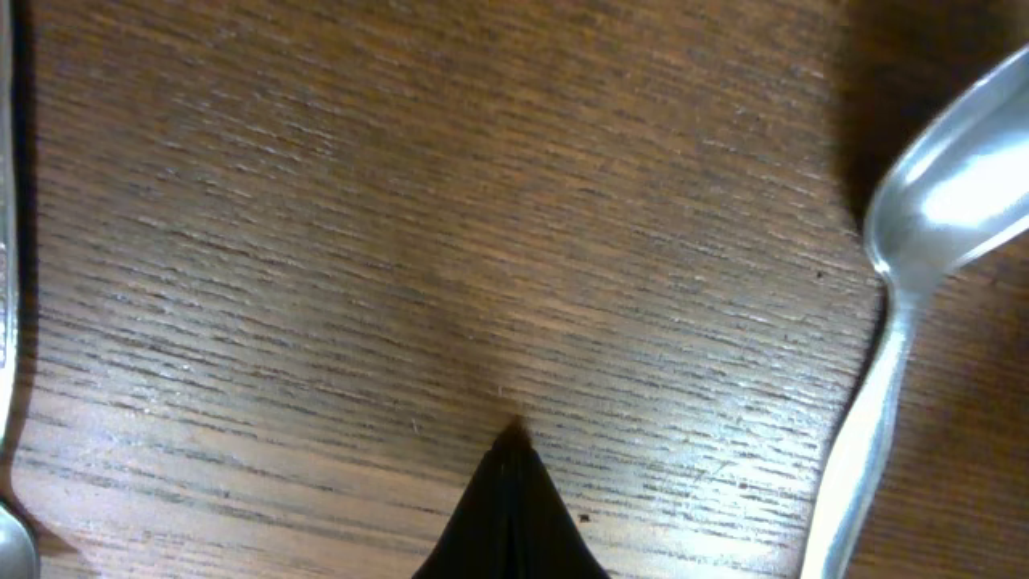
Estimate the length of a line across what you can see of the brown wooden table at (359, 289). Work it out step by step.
Actual span: about 13.5 cm
Edge pixels: (39, 289), (880, 289)
Span in pixels = 880 - 39 = 841 px
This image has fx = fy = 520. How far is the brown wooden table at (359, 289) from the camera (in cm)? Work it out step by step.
Depth = focal length * actual span / span in pixels = 520 * 13.5 / 841 = 8.3 cm
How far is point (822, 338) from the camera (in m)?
0.087
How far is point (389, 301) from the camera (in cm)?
8.4
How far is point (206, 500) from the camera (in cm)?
9.8
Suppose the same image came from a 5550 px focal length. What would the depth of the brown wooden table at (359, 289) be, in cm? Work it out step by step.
Depth = focal length * actual span / span in pixels = 5550 * 13.5 / 841 = 89.1 cm
